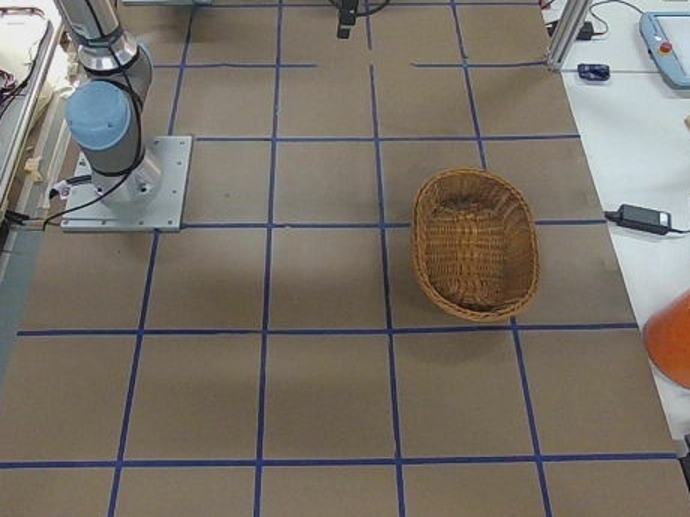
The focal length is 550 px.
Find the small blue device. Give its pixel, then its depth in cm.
(587, 72), 149.1 cm
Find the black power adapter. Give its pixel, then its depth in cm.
(629, 218), 125.6 cm
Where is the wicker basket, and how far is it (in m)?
(476, 242), 1.139 m
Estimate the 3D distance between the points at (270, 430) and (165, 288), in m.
0.359
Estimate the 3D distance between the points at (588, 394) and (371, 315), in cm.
41.6
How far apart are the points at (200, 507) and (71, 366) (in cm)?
35.8
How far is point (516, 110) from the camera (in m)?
1.343
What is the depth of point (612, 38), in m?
1.580
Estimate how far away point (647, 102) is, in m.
1.457
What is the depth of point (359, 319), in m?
1.076
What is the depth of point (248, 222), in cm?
118.6
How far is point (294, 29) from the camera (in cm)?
149.9
